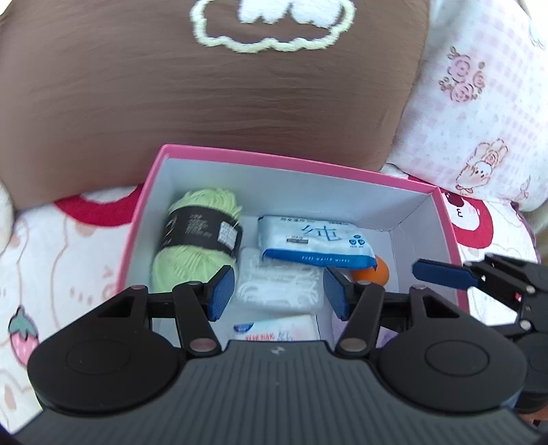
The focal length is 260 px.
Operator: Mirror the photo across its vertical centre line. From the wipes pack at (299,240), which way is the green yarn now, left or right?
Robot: right
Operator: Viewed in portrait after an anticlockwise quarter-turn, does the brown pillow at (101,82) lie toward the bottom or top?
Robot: bottom
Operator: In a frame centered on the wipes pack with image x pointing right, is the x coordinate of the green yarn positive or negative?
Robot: negative
